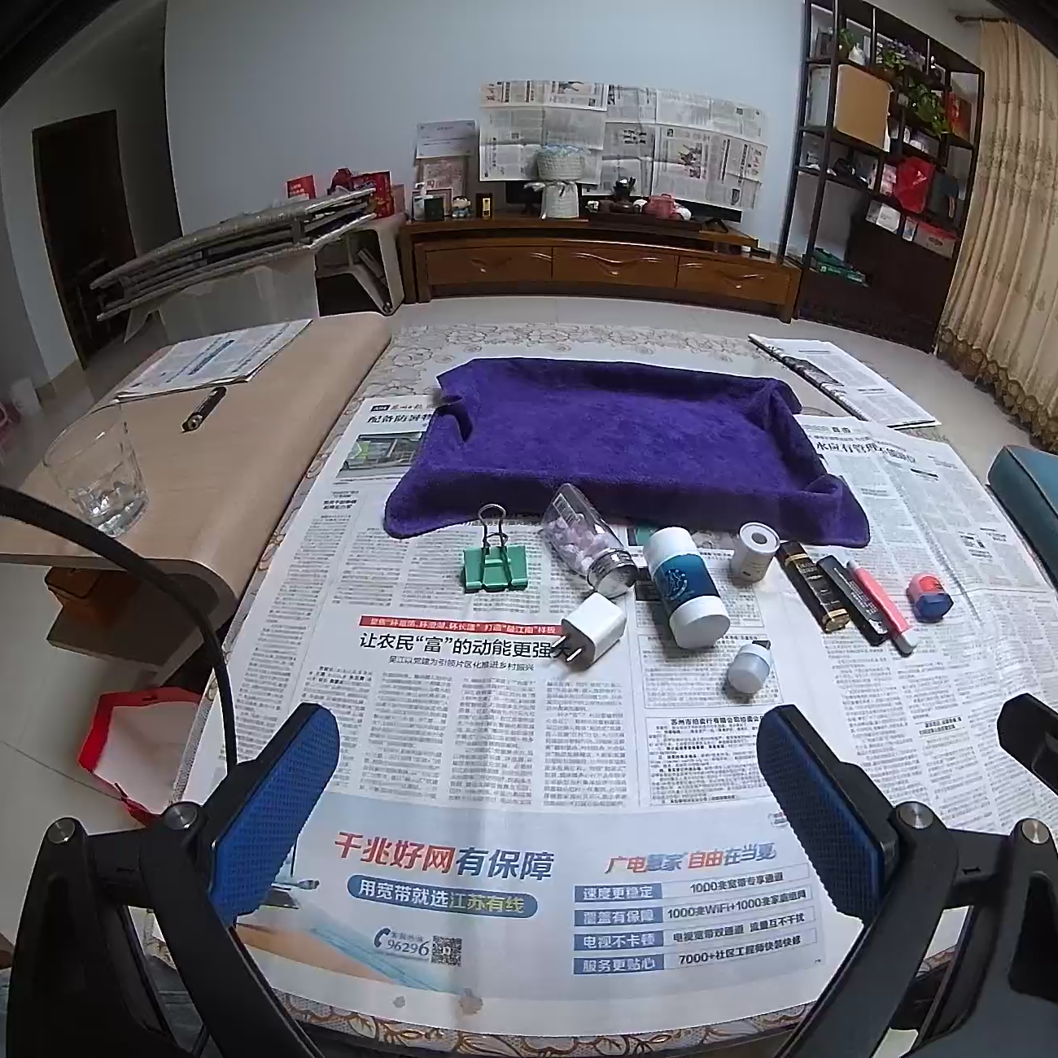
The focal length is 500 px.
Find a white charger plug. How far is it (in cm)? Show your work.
Location: (591, 630)
Edge pixels: (562, 658), (616, 604)
Size in pixels = sqrt((616 - 562)^2 + (658 - 604)^2) = 76 px
Physical size: about 4.6 cm
Distance from the camera = focal length * physical size / size in pixels = 500 * 4.6 / 76 = 30.3 cm
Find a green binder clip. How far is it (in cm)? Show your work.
Location: (491, 567)
Edge pixels: (464, 549), (523, 545)
Size in pixels = sqrt((523 - 464)^2 + (549 - 545)^2) = 59 px
Physical size: about 4.0 cm
Distance from the camera = focal length * physical size / size in pixels = 500 * 4.0 / 59 = 33.9 cm
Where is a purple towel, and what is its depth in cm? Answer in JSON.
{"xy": [663, 446], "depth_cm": 44.1}
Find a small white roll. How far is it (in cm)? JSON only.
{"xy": [758, 541], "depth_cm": 33.3}
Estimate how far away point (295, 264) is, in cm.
118.2
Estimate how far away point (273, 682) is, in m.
0.273
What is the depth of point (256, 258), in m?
1.018
